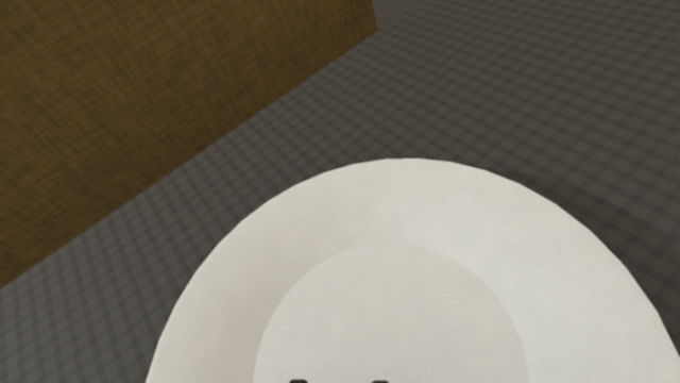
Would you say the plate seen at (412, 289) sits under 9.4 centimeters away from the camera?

no

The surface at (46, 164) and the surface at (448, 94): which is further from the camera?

the surface at (46, 164)

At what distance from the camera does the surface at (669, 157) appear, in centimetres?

18.2 centimeters

